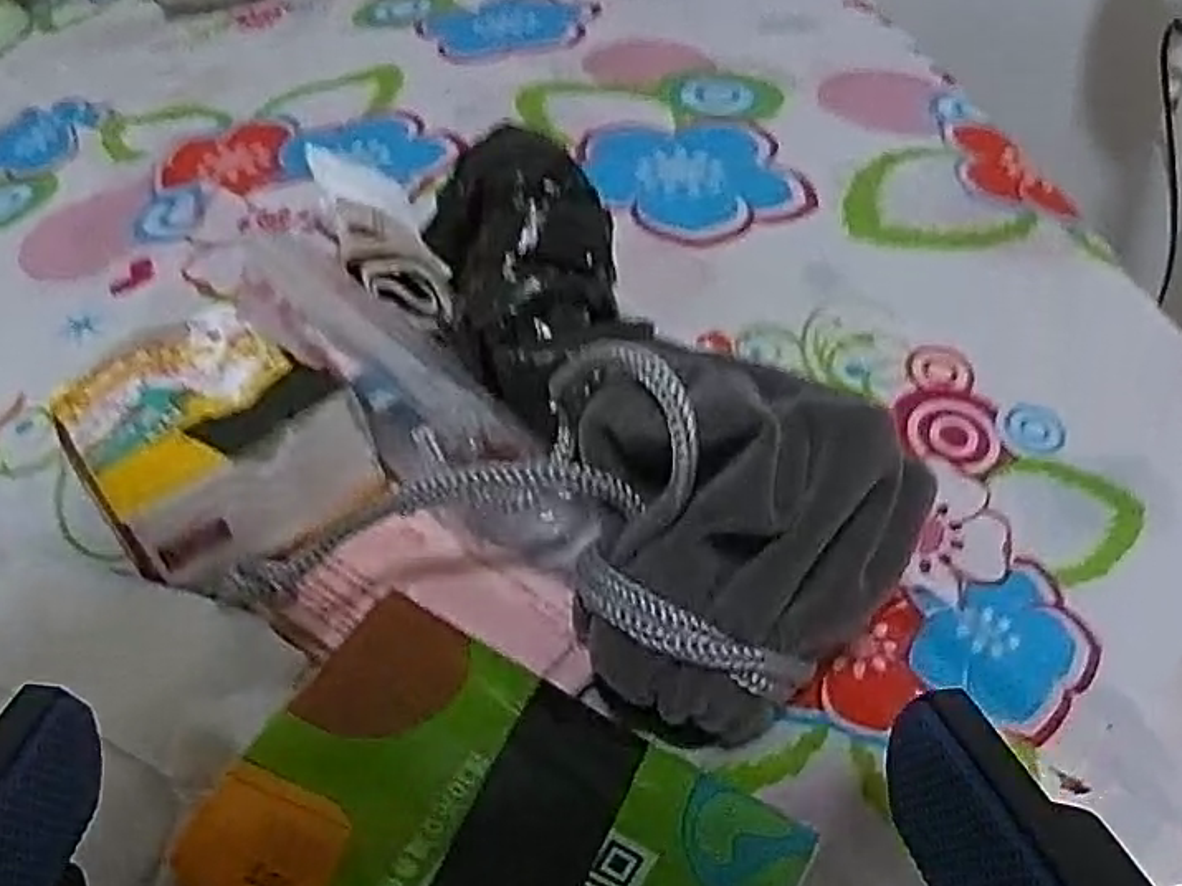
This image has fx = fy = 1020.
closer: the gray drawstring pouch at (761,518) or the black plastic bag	The gray drawstring pouch.
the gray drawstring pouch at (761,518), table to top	0.062 m.
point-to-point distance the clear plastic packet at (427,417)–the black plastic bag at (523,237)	0.047 m.
